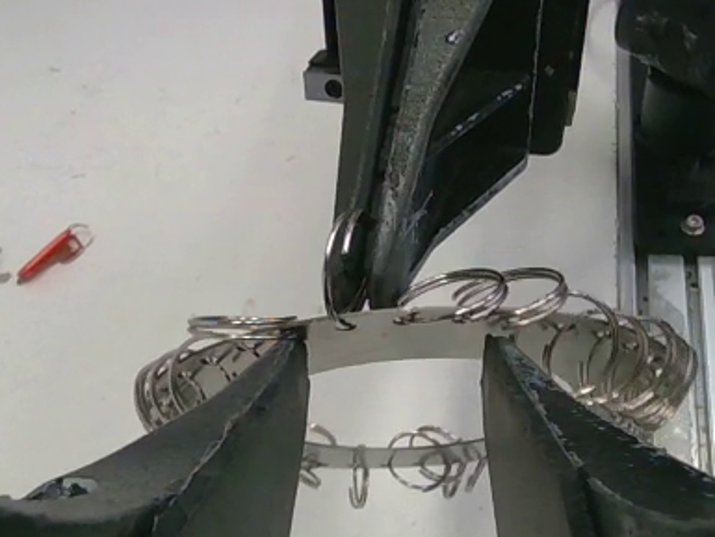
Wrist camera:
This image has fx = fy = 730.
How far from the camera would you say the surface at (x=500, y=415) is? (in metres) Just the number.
0.120
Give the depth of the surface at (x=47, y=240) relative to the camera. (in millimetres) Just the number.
558
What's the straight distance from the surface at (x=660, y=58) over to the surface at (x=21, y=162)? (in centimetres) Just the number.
49.8
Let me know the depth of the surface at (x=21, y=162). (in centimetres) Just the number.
61.5
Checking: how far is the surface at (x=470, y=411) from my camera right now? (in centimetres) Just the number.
41.6
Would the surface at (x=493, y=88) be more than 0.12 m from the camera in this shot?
Yes
